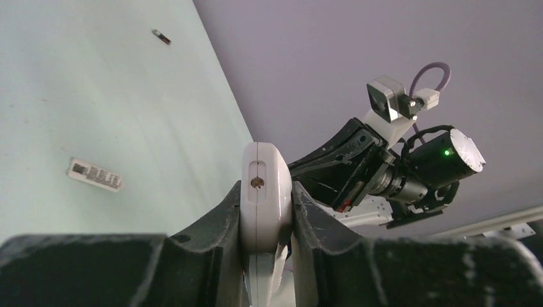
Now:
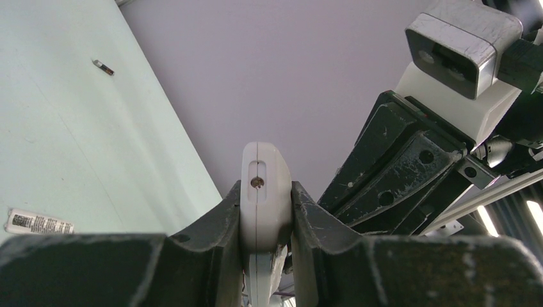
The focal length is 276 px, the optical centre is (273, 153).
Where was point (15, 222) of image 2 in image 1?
[74, 169]
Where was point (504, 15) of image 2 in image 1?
moved
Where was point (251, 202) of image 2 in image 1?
moved
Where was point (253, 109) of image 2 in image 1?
[303, 82]
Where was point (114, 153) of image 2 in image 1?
[163, 117]
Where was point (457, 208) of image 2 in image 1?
[528, 210]
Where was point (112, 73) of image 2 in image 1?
[169, 42]
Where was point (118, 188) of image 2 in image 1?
[163, 150]
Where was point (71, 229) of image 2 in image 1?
[118, 181]
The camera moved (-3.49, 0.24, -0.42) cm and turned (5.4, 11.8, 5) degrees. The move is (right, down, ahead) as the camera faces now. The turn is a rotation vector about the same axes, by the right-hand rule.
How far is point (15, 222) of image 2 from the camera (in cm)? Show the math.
Same point in image 1: (74, 169)
Lens distortion: small
With the camera's turn undone = (74, 169) rotated by (-5.4, -11.8, -5) degrees = (-29, 225)
Disparity in x = -29 - 15 = -44 px
Pixels from centre = -29 - 273 = -302 px
Depth = (focal length * move right - pixels from centre * move ahead) / disparity = (276 * (-3.49) - (-302) * (-0.42)) / (-44) = (-963.24 - 126.84) / (-44) = -1090.08 / (-44) = 24.8 cm
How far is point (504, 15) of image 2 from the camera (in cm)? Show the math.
Same point in image 1: it moved, so can't triangulate
Depth by eye ~ 11.4 cm
